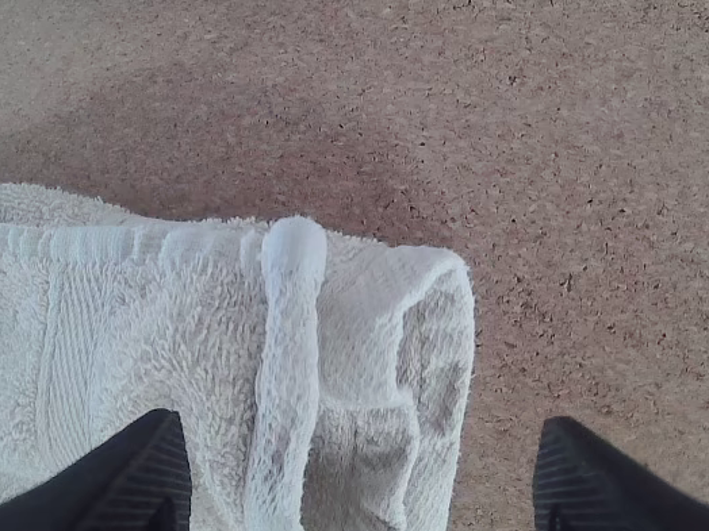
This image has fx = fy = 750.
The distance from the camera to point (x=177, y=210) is 190 mm.
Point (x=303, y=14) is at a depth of 175 mm.
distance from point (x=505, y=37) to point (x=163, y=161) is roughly 94 mm
